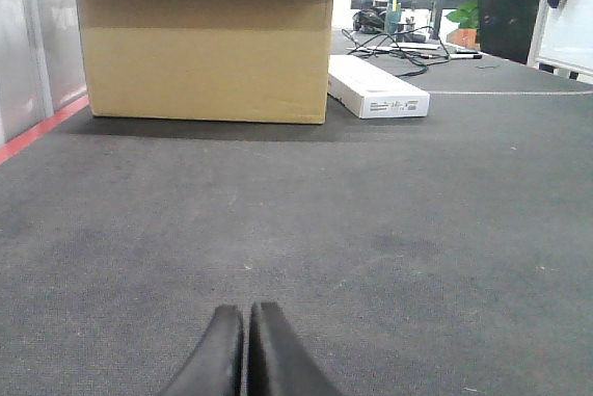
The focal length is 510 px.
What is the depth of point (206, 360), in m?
0.090
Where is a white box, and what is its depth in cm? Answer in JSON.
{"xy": [370, 91], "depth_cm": 104.8}
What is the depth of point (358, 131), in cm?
93.6
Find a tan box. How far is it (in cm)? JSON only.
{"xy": [204, 51], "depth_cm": 93.7}
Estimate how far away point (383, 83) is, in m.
1.116
